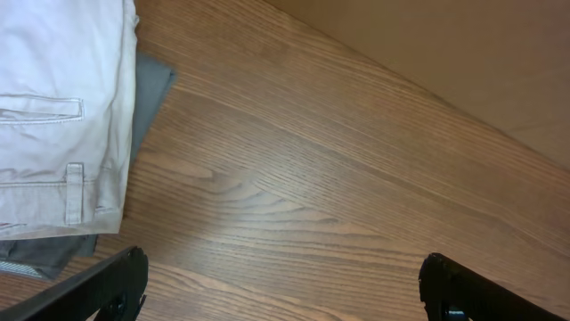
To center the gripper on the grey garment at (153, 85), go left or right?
Left, no doubt.

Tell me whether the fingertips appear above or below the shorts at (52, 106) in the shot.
In the shot, the fingertips are below the shorts at (52, 106).

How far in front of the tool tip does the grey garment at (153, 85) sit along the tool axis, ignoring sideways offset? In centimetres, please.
26.5 cm.

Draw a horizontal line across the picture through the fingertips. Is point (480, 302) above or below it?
In the picture, point (480, 302) is below the fingertips.

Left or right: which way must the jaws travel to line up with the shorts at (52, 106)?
Looks like left.

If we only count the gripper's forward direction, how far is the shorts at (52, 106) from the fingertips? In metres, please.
0.186 m or so.

